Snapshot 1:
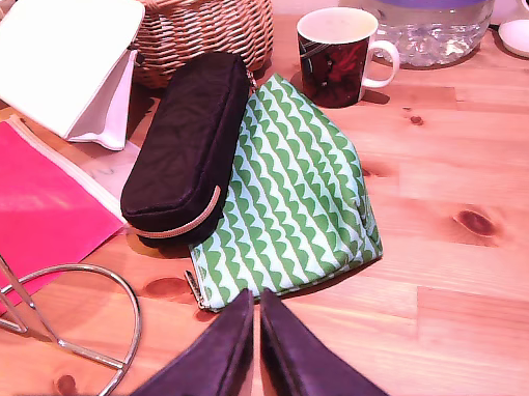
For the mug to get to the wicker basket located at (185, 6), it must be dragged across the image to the left.
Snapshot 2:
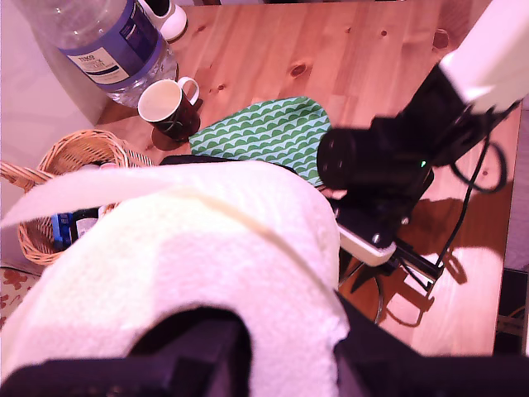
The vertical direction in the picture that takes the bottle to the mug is down.
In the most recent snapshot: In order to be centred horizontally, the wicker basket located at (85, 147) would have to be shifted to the right.
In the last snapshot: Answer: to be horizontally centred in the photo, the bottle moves right.
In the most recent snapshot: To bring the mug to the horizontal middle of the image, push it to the right.
